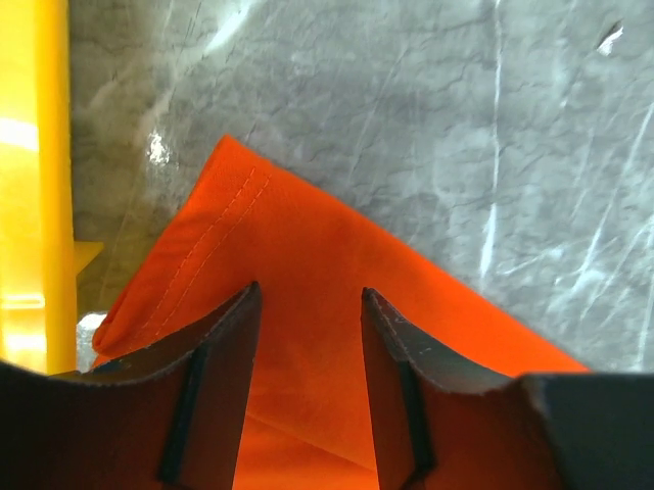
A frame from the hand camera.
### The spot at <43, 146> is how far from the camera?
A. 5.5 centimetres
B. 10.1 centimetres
B.

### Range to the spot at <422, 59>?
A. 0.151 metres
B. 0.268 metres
A.

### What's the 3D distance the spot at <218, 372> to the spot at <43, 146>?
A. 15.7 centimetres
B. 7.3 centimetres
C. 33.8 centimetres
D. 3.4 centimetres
B.

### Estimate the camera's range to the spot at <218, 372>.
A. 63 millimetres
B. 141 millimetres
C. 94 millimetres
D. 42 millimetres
C.

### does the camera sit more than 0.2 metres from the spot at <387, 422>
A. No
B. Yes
A.

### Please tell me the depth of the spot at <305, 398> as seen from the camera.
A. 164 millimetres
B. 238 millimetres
A.

